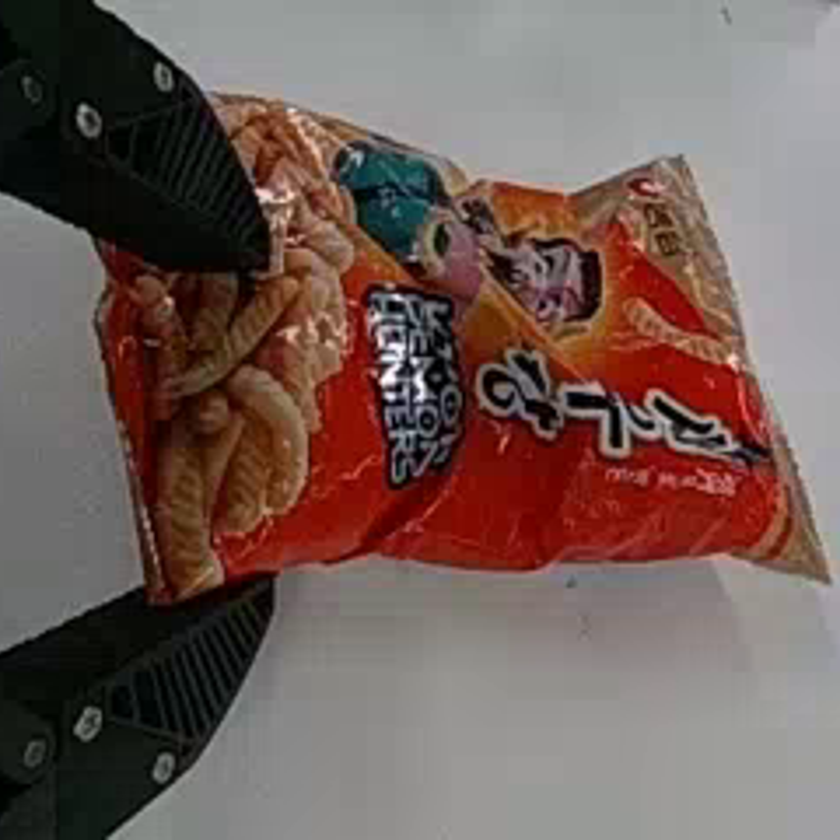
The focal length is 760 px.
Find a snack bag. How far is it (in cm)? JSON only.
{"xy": [463, 393], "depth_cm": 19.5}
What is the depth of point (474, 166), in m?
0.333
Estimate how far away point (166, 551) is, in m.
0.145
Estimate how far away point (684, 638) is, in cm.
23.7
